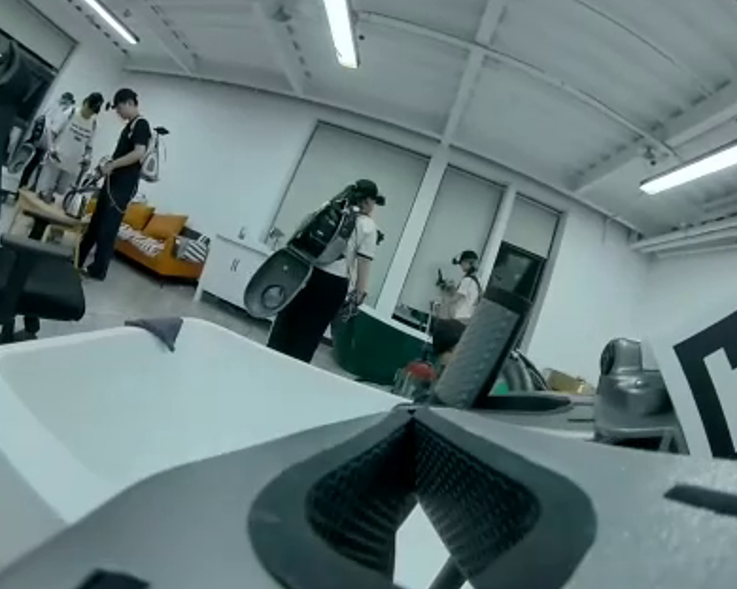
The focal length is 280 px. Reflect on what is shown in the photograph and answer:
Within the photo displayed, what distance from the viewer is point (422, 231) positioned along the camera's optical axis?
11.006ft

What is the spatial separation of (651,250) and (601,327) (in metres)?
1.304

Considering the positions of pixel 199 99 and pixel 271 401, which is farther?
pixel 199 99

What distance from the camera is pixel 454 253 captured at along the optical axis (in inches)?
133.21

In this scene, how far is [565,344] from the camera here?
3.150 metres

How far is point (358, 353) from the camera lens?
2.618 m

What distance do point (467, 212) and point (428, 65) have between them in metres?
1.793

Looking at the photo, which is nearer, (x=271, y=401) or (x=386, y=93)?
(x=271, y=401)

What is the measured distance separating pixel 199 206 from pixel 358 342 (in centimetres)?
284.3

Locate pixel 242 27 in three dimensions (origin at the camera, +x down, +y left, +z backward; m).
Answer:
(-2.974, 1.545, -2.368)

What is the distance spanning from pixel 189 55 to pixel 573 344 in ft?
22.231

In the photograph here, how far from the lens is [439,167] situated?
3.280 meters

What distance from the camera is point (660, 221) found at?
2.536 meters

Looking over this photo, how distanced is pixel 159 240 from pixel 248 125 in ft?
6.241

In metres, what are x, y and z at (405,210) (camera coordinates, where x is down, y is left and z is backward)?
(-1.041, -0.444, -3.388)

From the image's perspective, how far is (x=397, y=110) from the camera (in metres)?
3.054

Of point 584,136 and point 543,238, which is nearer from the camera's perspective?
point 584,136

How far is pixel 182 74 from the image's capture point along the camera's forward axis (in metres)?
3.331

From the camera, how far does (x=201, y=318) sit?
255.8 cm

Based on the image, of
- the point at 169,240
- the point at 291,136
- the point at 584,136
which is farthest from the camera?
the point at 291,136

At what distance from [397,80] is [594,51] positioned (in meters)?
1.940

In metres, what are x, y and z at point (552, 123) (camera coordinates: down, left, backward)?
(-1.694, -1.789, -2.160)

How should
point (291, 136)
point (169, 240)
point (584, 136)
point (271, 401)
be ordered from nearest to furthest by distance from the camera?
point (271, 401), point (584, 136), point (169, 240), point (291, 136)
